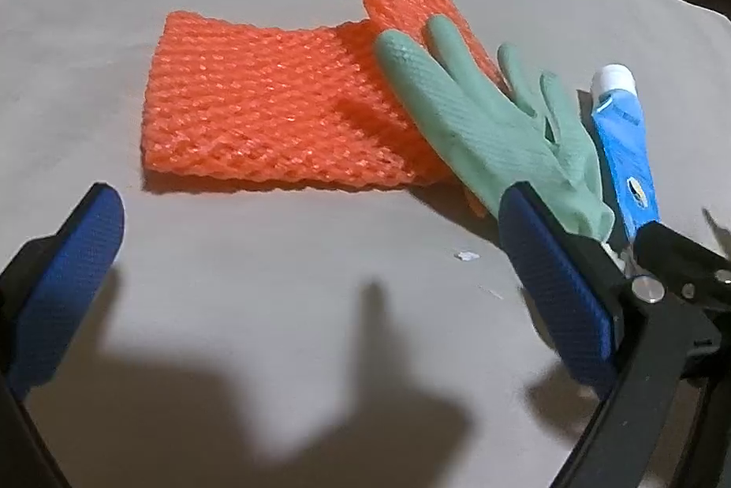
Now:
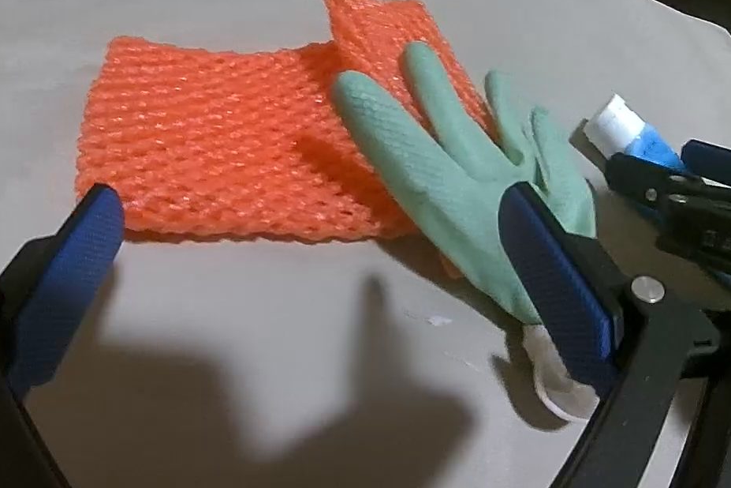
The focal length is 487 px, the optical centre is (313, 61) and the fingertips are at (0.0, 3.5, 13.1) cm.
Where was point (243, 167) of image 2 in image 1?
[293, 122]
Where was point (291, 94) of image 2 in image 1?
[331, 63]
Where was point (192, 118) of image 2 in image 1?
[247, 81]
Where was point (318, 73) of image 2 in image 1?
[354, 46]
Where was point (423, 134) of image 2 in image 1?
[452, 83]
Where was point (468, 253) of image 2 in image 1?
[493, 189]
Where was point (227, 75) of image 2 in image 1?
[274, 47]
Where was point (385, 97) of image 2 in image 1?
[419, 50]
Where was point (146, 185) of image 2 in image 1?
[210, 135]
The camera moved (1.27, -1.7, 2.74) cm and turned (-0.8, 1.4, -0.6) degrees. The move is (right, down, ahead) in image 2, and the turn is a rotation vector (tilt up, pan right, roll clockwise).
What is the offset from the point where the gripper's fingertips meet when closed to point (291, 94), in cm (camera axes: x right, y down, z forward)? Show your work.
Match in image 1: (331, 63)
Lens distortion: small
With the camera's turn undone = (331, 63) rotated by (0.8, -1.4, 0.6) degrees = (319, 56)
Shift in y = 56 − 94 = -38 px
Pixels from centre = 56 − 61 = -5 px
Depth = (focal length × move down − pixels from centre × move ahead) / shift = (487 × (-1.7) − (-5) × 2.74) / (-38) = (-827.9 − (-13.7)) / (-38) = -814.2 / (-38) = 21.4 cm
Right of the camera = (x − centre x) × depth / focal length = (291 − 313) × 21.4 / 487 = -1.0 cm
Down from the camera = (y − centre y) × depth / focal length = (94 − 61) × 21.4 / 487 = 1.5 cm
From the fingertips = (right, down, depth) − fingertips = (-1.0, 1.5, 21.4) − (0.0, 3.5, 13.1) = (-1.0, -2.0, 8.3) cm
Between the fingers? no
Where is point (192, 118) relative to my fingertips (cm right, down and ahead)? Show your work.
Match in image 1: (247, 81)
Lens distortion: small
With the camera's turn undone = (247, 81) rotated by (0.8, -1.4, 0.6) degrees = (235, 73)
Shift in y = 73 − 118 = -45 px
Pixels from centre = 73 − 61 = 12 px
Depth = (focal length × move down − pixels from centre × move ahead) / shift = (487 × (-1.7) − 12 × 2.74) / (-45) = (-827.9 − 32.88) / (-45) = -860.78 / (-45) = 19.1 cm
Right of the camera ≈ -4.9 cm
Down from the camera ≈ 2.3 cm
From the fingertips = (right, down, depth) − fingertips = (-4.9, 2.3, 19.1) − (0.0, 3.5, 13.1) = (-4.9, -1.2, 6.0) cm
Between the fingers? no
